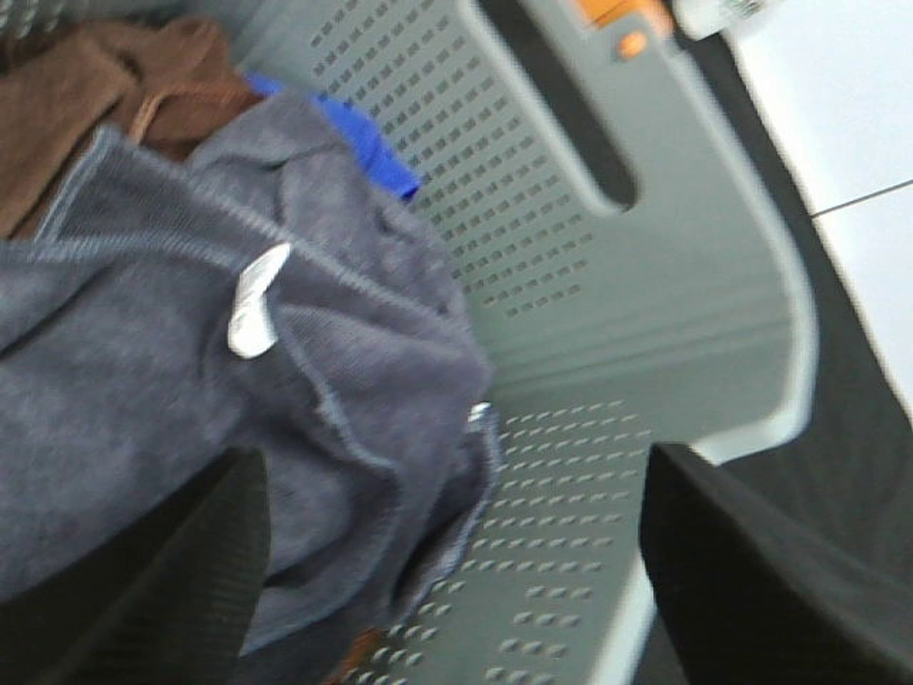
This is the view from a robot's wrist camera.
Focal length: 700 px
how much to nudge the hand left or right for the grey basket seen at [599, 286]
Answer in a sentence. The left-right offset of the grey basket seen at [599, 286] with respect to the end effector is 7 cm right.
How far sideways must you move the gripper to be aligned with the brown cloth seen at [99, 93]? Answer in a sentence. The arm's lateral step to align the jaws with the brown cloth seen at [99, 93] is 11 cm left.
In this wrist-cam shot, is the towel seen at [159, 428] right of the fingers? No
What is the depth gap between the gripper fingertips and the towel seen at [159, 428], along the approach direction only? Answer in a sentence. Measured along the approach axis, the fingertips are short of the towel seen at [159, 428] by 10 cm.
Please report the up or down distance, in the wrist camera image, between the gripper's pointing line and the brown cloth seen at [99, 93]. Answer in a sentence. To bring the jaws onto the brown cloth seen at [99, 93] vertically in the wrist view, the gripper should travel 6 cm up.
How far forward is the brown cloth seen at [99, 93], measured from the fingertips along where the gripper points? Answer in a sentence. The fingertips would come level with the brown cloth seen at [99, 93] after a forward move of 14 cm.
How much farther forward along the approach axis is the grey basket seen at [599, 286] than the fingertips? Answer in a sentence. Depth-wise, along the approach, the grey basket seen at [599, 286] lies in front of the fingers by 21 cm.
